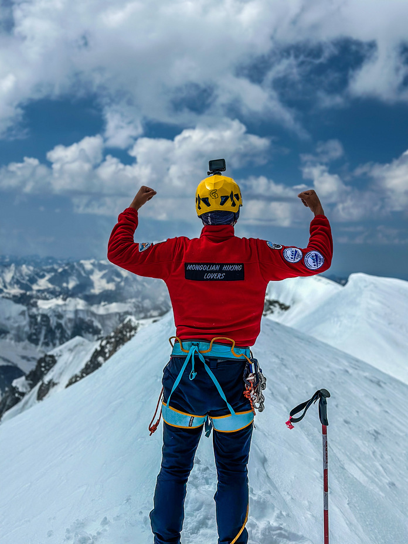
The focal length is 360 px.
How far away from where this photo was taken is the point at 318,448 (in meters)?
6.05

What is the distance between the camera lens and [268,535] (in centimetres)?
385

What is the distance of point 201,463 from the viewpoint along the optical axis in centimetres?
468

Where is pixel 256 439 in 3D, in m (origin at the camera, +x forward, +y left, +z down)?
(5.46, -0.79, 2.54)

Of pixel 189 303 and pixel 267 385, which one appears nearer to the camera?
pixel 189 303

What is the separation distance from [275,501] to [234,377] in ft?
7.16

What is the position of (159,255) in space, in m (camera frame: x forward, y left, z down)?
(3.50, 0.43, -0.16)

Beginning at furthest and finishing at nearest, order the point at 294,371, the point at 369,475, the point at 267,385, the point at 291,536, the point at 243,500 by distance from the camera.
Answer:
the point at 294,371
the point at 267,385
the point at 369,475
the point at 291,536
the point at 243,500

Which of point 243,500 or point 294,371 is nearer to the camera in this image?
point 243,500

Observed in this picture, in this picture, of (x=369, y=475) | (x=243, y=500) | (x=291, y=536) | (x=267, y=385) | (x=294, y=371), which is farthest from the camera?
(x=294, y=371)

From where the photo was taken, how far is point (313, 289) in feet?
213

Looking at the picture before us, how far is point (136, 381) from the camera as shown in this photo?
26.8 ft

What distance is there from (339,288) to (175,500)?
64.7m

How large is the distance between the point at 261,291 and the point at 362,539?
3564 millimetres

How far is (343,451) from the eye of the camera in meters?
6.43

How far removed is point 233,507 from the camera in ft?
10.2

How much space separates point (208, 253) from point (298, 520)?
336 cm

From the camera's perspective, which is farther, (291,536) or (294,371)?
(294,371)

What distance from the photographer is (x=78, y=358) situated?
244ft

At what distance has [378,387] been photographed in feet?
36.0

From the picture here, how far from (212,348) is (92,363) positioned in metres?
60.7

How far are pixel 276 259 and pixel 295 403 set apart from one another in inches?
196

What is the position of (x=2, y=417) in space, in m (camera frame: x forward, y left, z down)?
(67.75, 37.81, 27.28)
